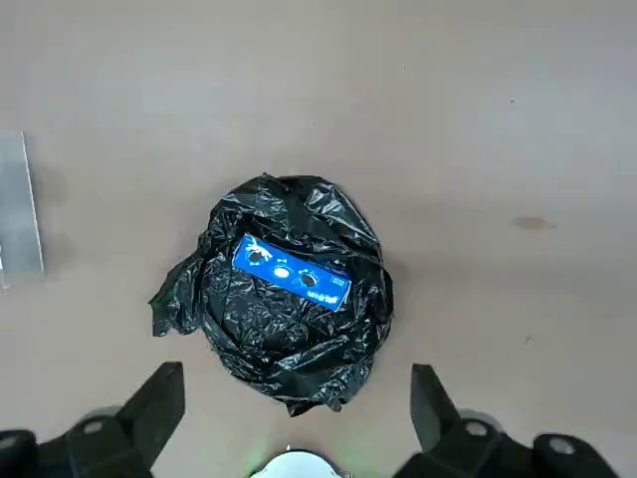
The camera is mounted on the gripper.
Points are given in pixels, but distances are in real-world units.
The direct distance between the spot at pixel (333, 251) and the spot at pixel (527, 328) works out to 38.4 cm.
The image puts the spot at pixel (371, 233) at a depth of 61.7 cm.
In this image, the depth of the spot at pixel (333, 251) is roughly 54.3 cm.
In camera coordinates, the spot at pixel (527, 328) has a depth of 66.4 cm.
